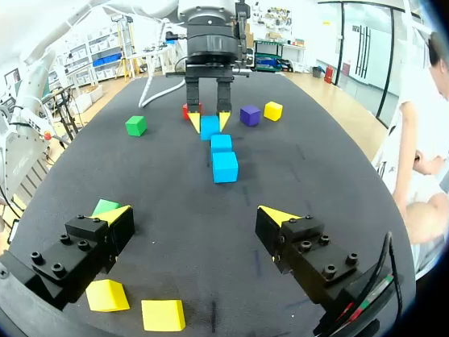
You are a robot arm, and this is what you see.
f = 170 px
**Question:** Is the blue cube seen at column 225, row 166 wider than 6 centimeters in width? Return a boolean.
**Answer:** false

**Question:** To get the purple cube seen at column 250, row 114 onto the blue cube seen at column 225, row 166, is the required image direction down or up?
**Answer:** down

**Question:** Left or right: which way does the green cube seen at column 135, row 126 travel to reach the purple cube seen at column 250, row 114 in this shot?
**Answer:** right

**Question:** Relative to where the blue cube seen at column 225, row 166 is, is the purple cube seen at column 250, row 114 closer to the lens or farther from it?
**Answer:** farther

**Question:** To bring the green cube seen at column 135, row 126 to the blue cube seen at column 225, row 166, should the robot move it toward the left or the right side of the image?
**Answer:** right

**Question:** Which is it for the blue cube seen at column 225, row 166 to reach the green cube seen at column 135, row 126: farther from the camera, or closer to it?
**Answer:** farther

